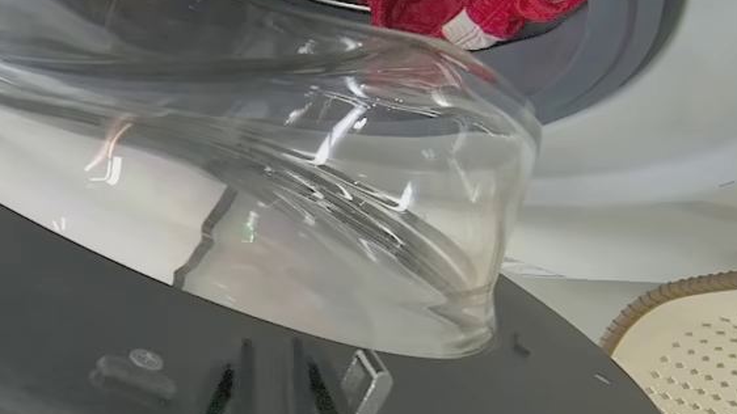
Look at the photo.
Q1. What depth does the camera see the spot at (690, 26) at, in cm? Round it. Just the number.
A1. 26

